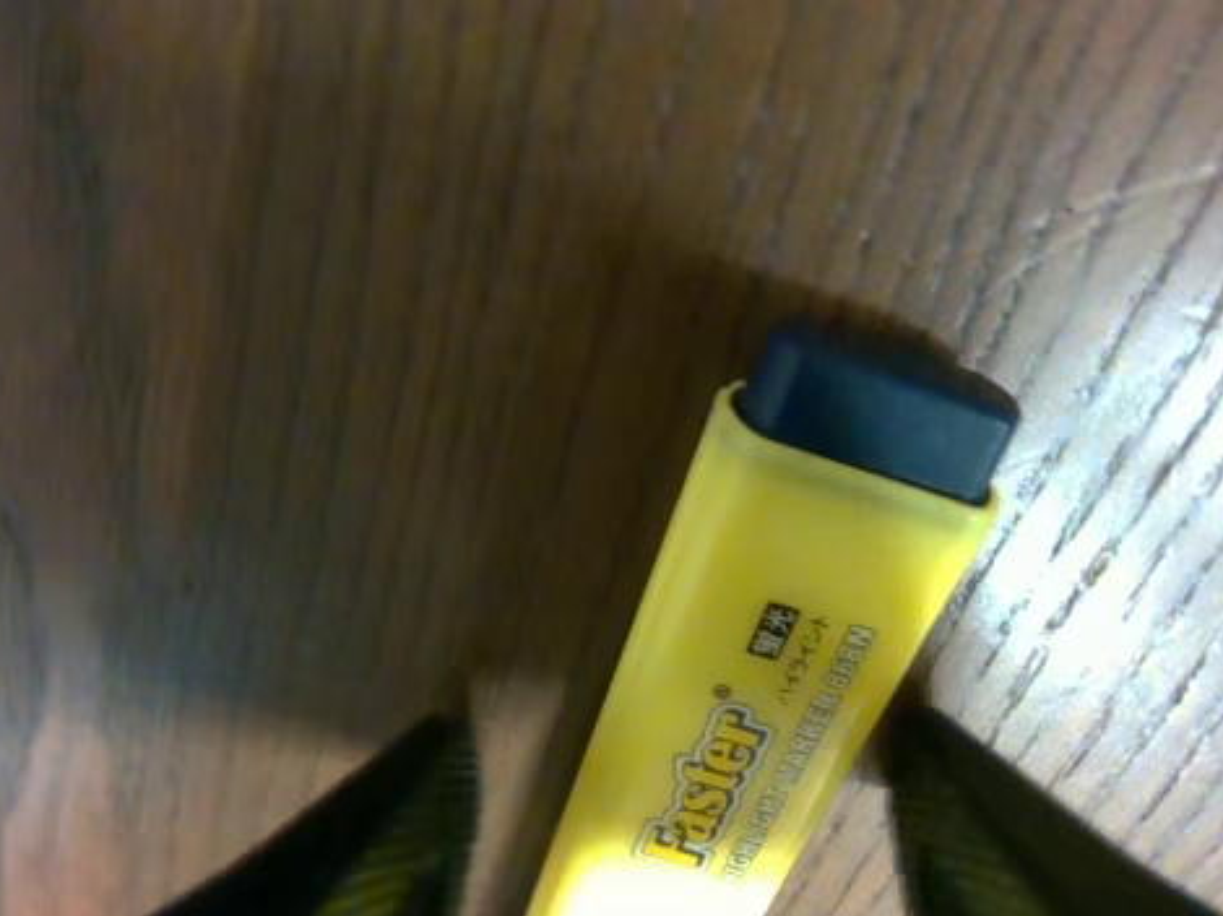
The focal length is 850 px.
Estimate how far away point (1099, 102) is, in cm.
6.8
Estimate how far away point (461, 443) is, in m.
0.084
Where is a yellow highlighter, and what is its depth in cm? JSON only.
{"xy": [836, 503], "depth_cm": 6.7}
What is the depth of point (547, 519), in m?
0.087
